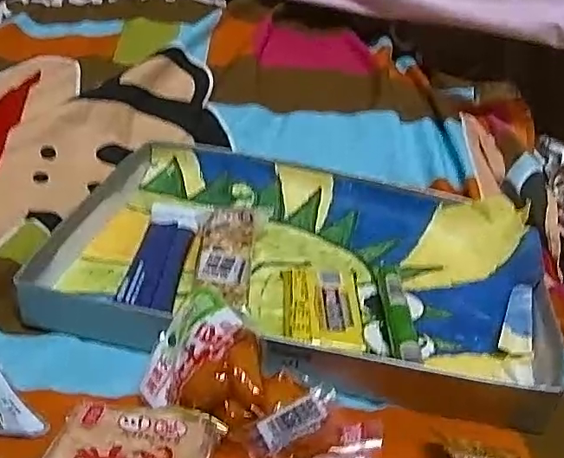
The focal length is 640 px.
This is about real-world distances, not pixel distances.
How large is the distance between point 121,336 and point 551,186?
0.483m

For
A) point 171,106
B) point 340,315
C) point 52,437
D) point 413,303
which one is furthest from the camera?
point 171,106

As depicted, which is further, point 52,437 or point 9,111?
point 9,111

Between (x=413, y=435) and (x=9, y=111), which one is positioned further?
(x=9, y=111)

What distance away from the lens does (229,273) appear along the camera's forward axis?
1.395 ft

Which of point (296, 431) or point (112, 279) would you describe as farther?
point (112, 279)

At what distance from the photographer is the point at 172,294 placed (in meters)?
0.439

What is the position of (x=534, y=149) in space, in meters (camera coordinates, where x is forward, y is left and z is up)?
(0.757, -0.315, 0.104)

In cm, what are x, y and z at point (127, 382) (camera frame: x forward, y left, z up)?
(36.5, 9.0, -9.0)

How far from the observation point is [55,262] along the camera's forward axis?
44.4cm

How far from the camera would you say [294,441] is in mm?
306

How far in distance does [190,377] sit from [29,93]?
400 mm

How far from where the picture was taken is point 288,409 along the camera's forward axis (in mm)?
319

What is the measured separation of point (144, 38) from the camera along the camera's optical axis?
0.687 metres

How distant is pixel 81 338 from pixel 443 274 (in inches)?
11.43

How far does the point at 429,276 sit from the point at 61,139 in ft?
1.155

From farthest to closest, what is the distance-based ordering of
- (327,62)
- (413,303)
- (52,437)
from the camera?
(327,62), (413,303), (52,437)

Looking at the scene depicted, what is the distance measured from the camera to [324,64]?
70.3 cm

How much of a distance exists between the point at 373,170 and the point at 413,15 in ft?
0.799

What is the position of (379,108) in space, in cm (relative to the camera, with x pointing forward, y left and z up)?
(66.8, -10.4, 12.6)

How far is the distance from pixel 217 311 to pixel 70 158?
11.23 inches

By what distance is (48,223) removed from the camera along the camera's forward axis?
48.3 cm

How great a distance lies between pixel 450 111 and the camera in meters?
0.701
